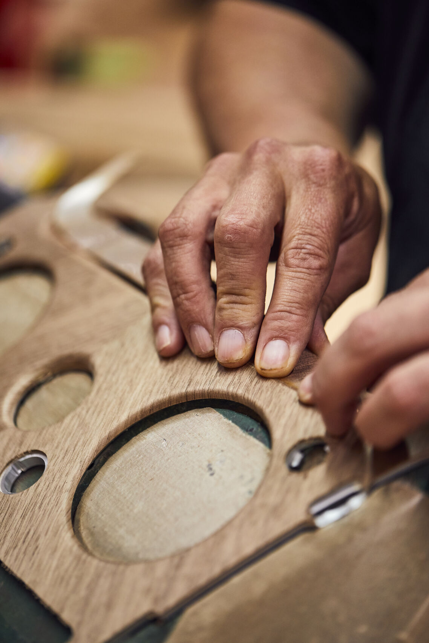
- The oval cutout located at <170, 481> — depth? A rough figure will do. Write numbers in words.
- thirty-three centimetres
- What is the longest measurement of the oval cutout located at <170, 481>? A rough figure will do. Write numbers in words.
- nine centimetres
